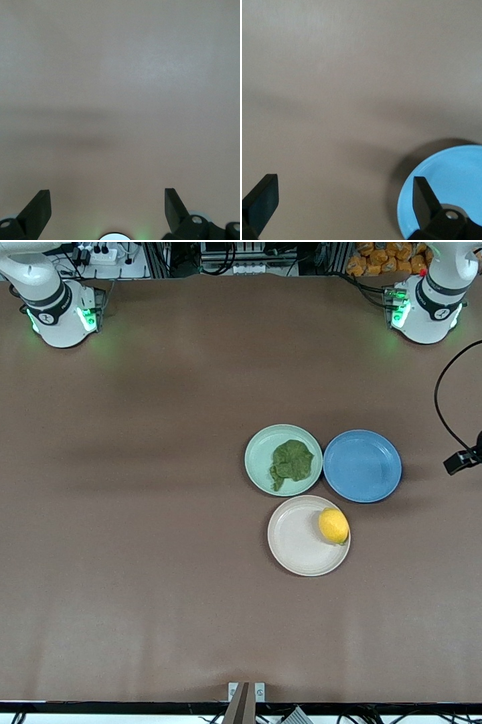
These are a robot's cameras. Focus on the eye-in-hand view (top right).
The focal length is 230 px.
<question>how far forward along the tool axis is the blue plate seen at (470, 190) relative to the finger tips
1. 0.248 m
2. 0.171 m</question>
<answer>2</answer>
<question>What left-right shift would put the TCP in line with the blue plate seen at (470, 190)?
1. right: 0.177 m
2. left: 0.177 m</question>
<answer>1</answer>
